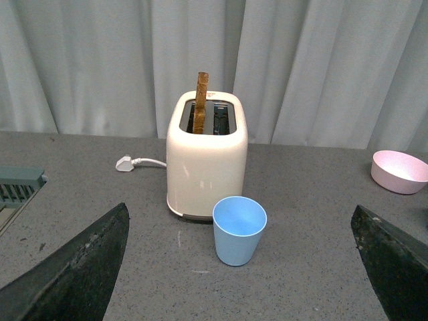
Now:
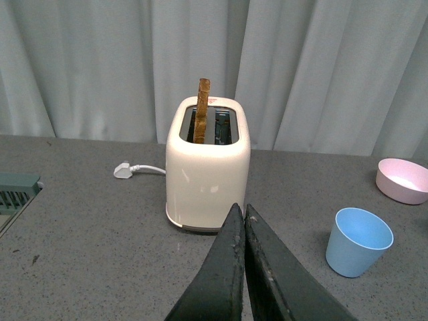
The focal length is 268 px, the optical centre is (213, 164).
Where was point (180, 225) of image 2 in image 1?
[181, 214]
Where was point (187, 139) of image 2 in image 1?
[187, 130]
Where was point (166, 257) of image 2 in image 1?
[167, 244]
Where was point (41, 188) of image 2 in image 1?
[45, 181]
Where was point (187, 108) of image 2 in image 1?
[186, 101]
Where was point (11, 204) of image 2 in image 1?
[16, 198]
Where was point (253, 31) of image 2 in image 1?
[250, 27]
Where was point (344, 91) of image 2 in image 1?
[340, 85]
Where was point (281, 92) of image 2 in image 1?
[278, 87]
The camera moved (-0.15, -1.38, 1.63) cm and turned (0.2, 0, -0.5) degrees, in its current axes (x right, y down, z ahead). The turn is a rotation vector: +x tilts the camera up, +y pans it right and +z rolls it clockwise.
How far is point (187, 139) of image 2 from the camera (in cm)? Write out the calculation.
Same point in image 1: (187, 130)
Lens distortion: small
Corrected for the turn = (187, 130) rotated by (-0.2, 0, 0.5) degrees = (187, 131)
Disparity in y = 131 - 139 = -8 px, too small to triangulate
Estimated depth: about 40.5 cm
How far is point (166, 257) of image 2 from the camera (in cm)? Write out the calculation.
Same point in image 1: (167, 244)
Lens distortion: small
Corrected for the turn = (167, 244) rotated by (-0.2, 0, 0.5) degrees = (166, 245)
Disparity in y = 245 - 257 = -12 px
Pixels from centre = 245 - 164 = 81 px
Depth = (focal length * move down - pixels from centre * move ahead) / disparity = (268 * (-1.38) - 81 * 1.63) / (-12) = (-369.84 - 132.03) / (-12) = -501.87 / (-12) = 41.8 cm
